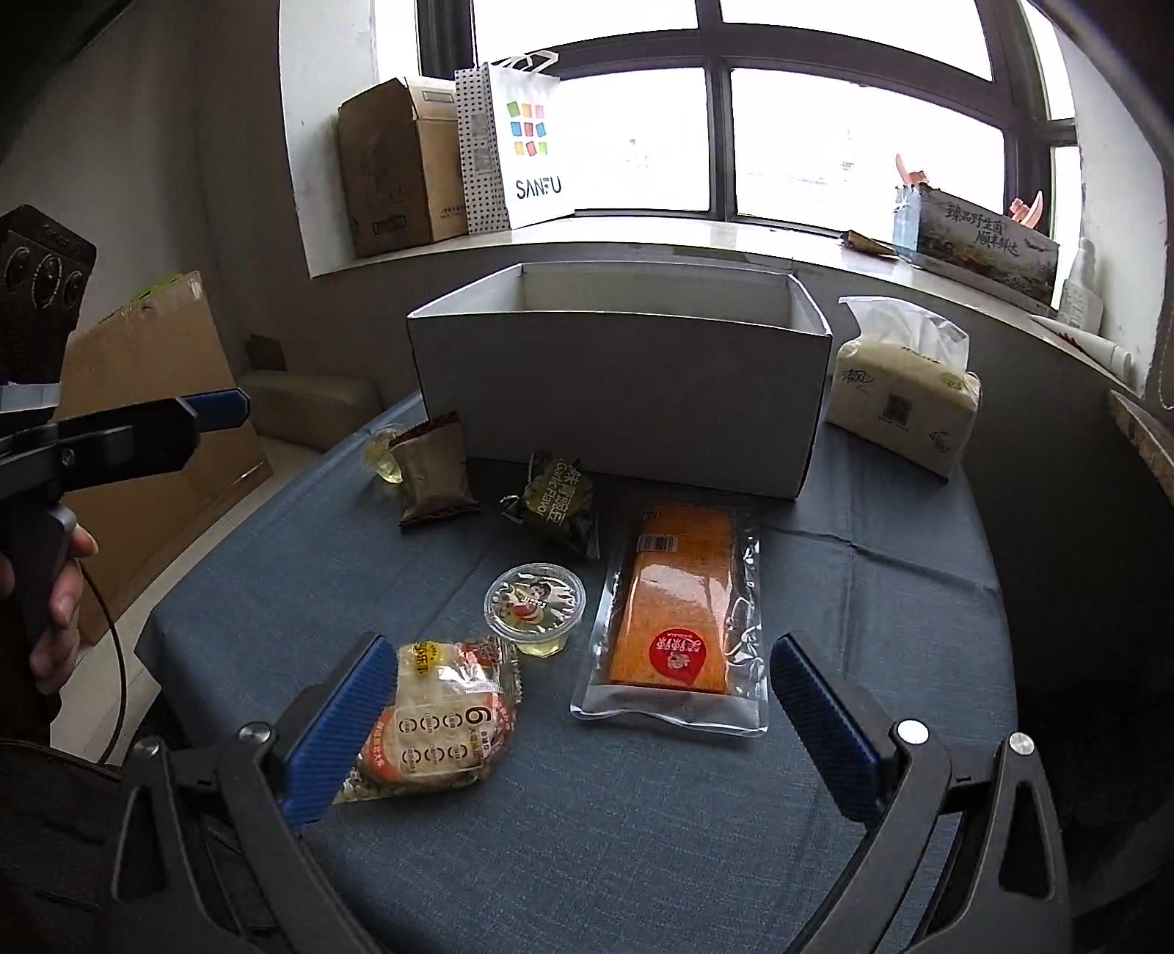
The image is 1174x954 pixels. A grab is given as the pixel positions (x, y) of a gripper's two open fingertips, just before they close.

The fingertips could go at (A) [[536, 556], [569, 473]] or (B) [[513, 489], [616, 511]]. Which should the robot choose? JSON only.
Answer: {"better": "B", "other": "blocked"}

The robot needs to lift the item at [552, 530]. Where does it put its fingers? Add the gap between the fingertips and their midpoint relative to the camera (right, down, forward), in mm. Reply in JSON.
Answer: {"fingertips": [[496, 514], [625, 522]], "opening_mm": 83, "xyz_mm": [-12, 6, 280]}

